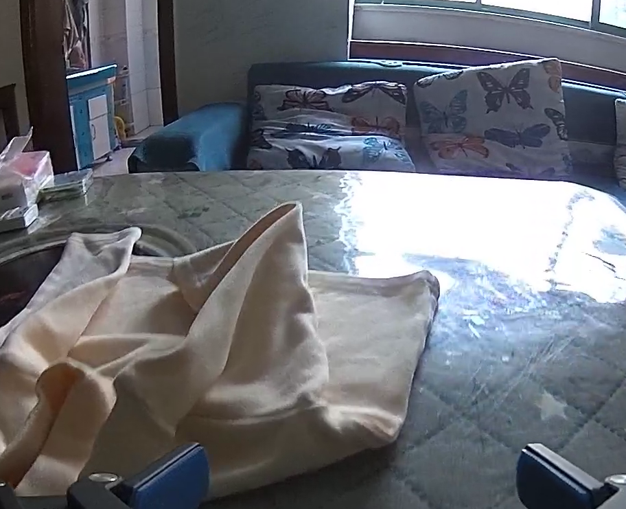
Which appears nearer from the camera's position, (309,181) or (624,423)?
(624,423)

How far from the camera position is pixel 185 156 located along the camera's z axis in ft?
4.82

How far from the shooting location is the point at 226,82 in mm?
2166

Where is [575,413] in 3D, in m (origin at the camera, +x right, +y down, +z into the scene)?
(0.143, 0.084, 0.241)

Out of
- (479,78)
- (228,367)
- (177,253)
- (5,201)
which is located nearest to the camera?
(228,367)

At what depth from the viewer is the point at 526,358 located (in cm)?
28.8

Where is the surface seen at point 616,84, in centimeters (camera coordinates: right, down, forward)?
(149.1, -92.5, 214.3)

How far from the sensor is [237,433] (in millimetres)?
213

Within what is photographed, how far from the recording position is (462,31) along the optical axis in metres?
2.49

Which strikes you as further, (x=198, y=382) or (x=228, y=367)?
(x=228, y=367)

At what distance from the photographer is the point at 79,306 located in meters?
0.31

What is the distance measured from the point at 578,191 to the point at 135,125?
4.34 m

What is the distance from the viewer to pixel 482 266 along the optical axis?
0.40 m

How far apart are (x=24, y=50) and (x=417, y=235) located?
2.55 m

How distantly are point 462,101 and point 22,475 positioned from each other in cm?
195.6

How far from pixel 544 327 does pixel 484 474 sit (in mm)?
144

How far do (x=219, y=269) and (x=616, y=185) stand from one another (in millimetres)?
1934

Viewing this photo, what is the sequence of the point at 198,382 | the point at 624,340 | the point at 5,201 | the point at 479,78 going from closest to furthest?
the point at 198,382 < the point at 624,340 < the point at 5,201 < the point at 479,78

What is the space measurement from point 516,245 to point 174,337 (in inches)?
12.26

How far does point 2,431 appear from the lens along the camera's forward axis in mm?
203

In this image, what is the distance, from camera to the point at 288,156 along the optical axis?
1.77 m

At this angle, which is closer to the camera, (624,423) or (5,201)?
(624,423)

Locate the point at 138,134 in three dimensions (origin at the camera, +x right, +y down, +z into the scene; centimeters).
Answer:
(-156.1, -110.4, 428.7)
